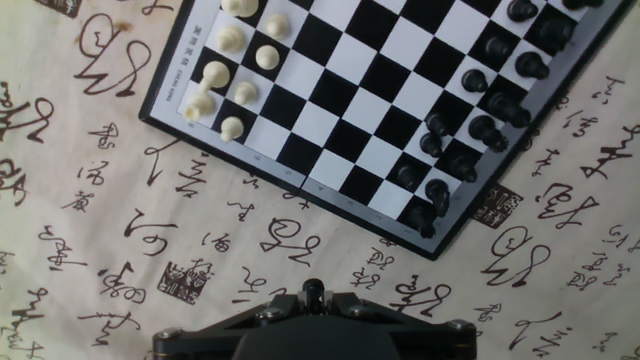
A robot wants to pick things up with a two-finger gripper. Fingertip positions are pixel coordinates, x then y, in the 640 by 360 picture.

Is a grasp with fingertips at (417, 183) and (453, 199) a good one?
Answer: Yes

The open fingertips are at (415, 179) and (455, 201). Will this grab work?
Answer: Yes

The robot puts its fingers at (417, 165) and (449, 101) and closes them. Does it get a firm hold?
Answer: Yes

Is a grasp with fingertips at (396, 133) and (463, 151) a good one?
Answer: No

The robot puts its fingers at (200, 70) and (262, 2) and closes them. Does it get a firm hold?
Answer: No

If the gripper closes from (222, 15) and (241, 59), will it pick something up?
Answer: Yes

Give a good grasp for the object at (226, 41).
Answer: [[216, 55], [247, 21]]

